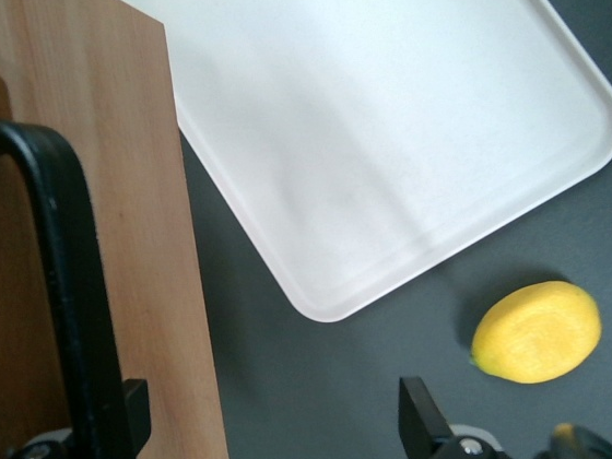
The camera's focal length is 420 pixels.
distance from camera to the lemon at (536, 332) (cm) = 27.4
depth to the spot at (198, 161) (cm) = 37.9
the spot at (160, 191) → the lemon at (536, 332) length (cm) = 24.6
the dark bar handle at (69, 293) distance to camera (cm) = 9.7
camera depth of the spot at (485, 0) (cm) = 29.3
estimated depth of the spot at (285, 299) (cm) = 37.1
the spot at (160, 191) rearward offset from the spot at (70, 118) (cm) = 3.9
